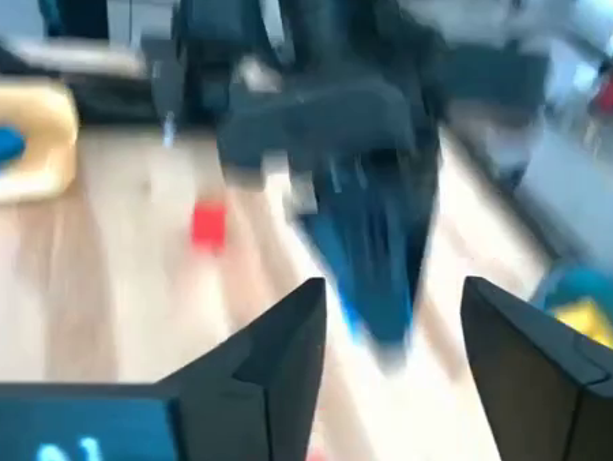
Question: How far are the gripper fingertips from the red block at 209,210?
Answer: Something like 347mm.

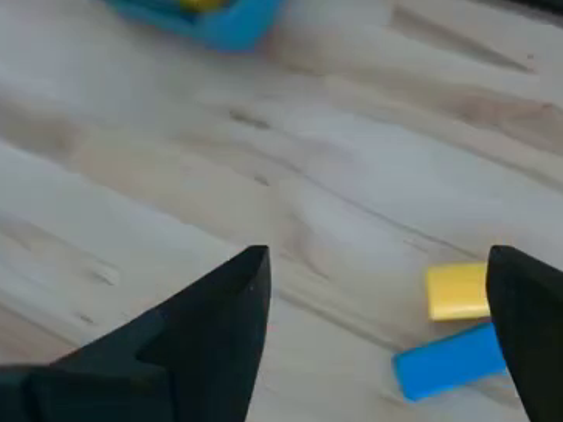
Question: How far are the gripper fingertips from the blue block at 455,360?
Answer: Something like 191mm.

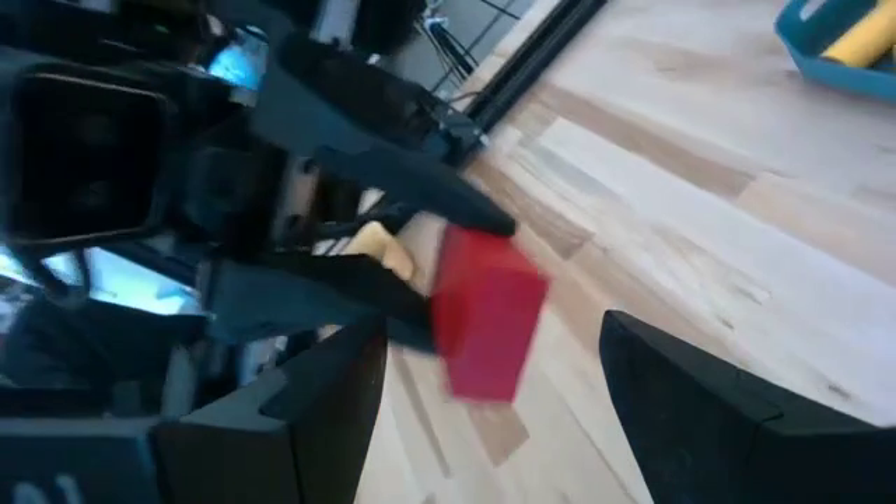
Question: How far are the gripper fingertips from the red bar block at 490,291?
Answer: Something like 21mm.

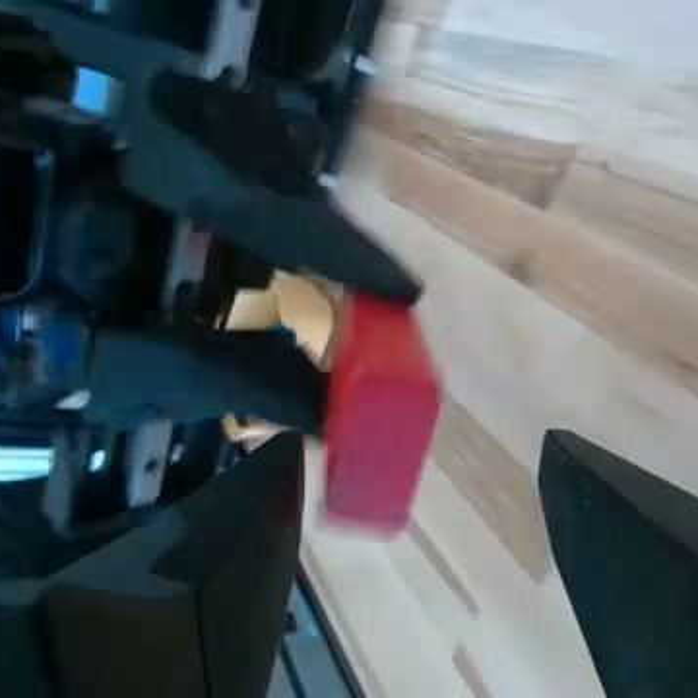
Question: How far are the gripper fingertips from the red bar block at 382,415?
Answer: Something like 14mm.

